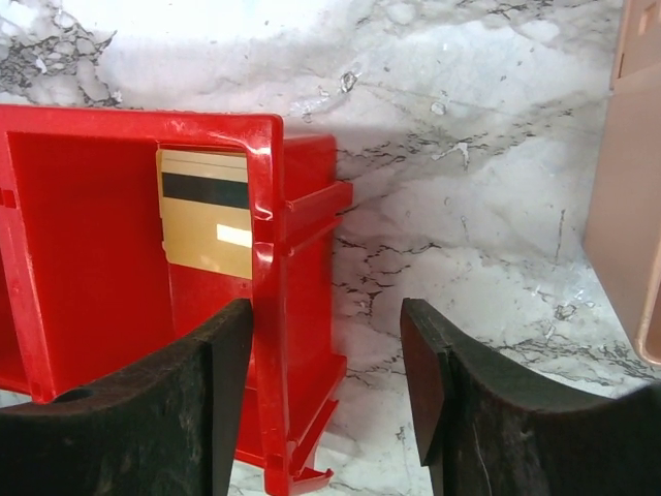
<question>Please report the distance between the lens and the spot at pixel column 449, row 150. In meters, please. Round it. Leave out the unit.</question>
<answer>0.19</answer>
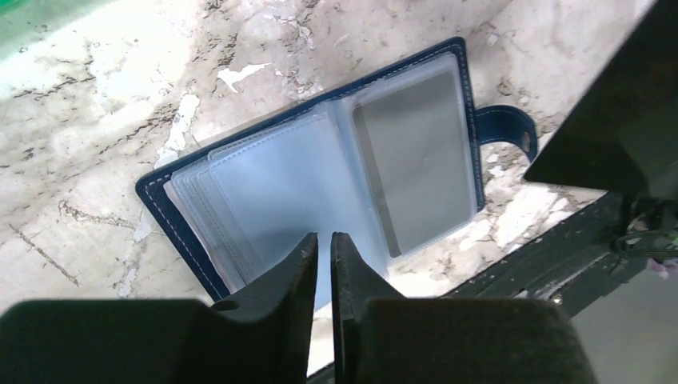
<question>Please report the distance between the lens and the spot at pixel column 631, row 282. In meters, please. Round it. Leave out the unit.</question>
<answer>0.36</answer>
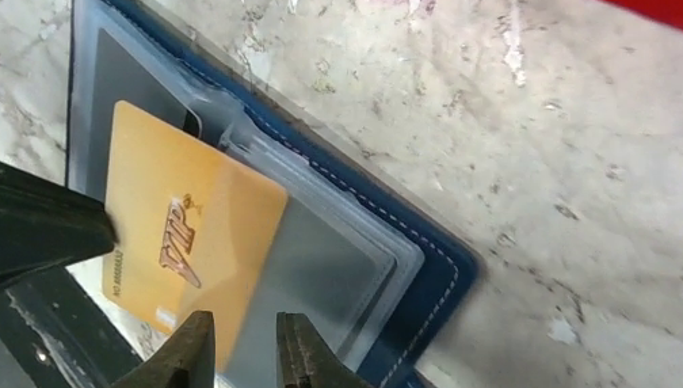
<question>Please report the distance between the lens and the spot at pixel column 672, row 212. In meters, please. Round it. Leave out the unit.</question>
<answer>0.11</answer>
